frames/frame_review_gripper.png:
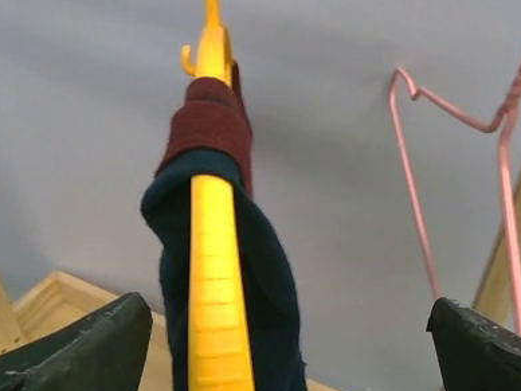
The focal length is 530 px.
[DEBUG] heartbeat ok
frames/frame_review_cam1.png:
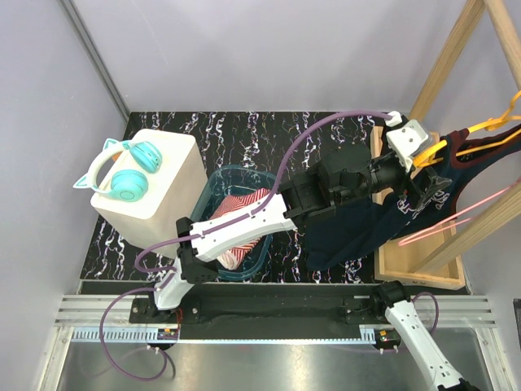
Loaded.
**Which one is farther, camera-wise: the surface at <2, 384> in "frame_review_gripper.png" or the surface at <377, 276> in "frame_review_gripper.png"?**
the surface at <377, 276> in "frame_review_gripper.png"

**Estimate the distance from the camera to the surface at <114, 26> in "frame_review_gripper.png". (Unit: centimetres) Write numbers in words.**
forty-nine centimetres

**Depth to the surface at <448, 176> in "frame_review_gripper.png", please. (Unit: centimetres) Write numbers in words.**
forty-five centimetres

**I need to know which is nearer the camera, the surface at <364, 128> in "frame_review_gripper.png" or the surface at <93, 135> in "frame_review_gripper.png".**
the surface at <364, 128> in "frame_review_gripper.png"

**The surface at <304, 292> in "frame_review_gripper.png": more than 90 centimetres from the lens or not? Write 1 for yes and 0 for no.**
0

